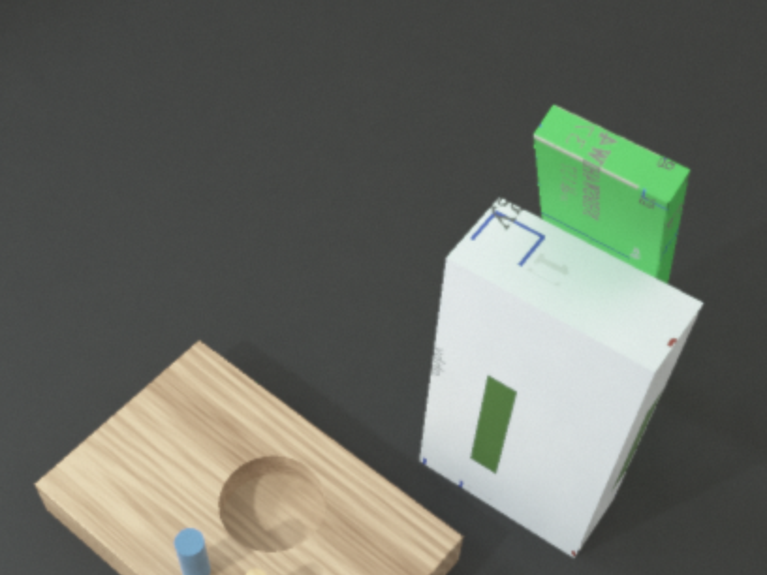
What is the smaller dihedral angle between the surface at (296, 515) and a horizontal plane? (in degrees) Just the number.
0

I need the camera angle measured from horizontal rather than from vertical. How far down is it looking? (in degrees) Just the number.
52

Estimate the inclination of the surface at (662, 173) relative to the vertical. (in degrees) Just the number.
69

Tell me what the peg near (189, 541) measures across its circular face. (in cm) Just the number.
1.2

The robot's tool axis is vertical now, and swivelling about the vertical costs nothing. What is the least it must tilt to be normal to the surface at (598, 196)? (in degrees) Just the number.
69

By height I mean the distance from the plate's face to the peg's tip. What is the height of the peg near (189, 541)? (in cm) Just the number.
2.7

